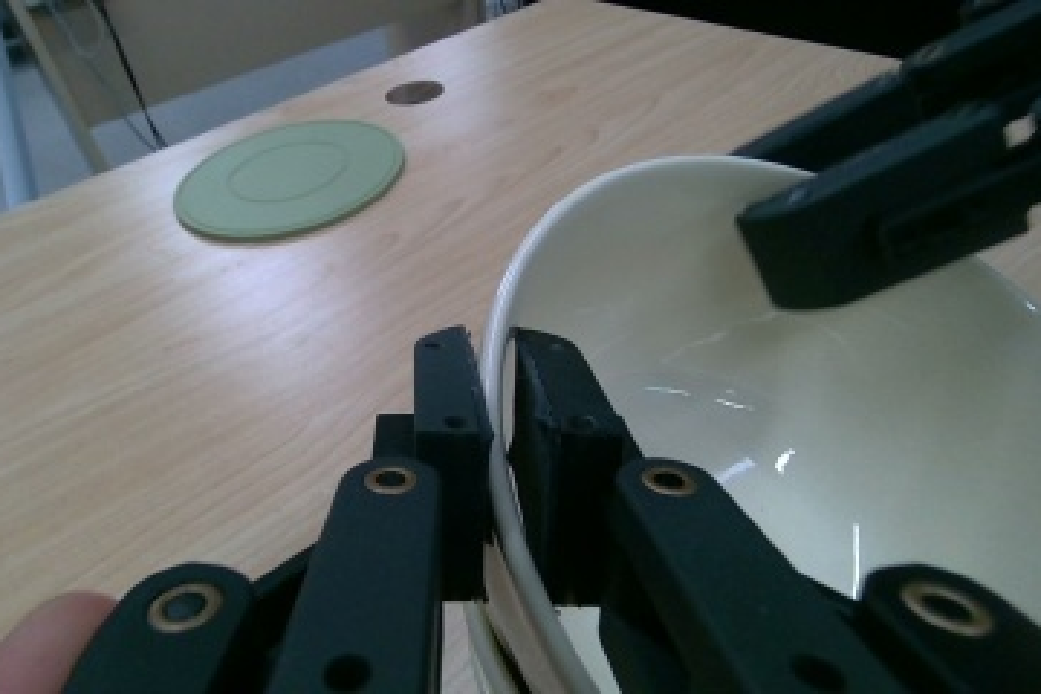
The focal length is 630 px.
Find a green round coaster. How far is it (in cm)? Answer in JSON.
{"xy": [302, 174], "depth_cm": 42.7}
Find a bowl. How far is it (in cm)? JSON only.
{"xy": [860, 412], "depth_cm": 15.3}
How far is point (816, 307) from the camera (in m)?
0.112
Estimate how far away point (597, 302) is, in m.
0.142
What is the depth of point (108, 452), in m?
0.273
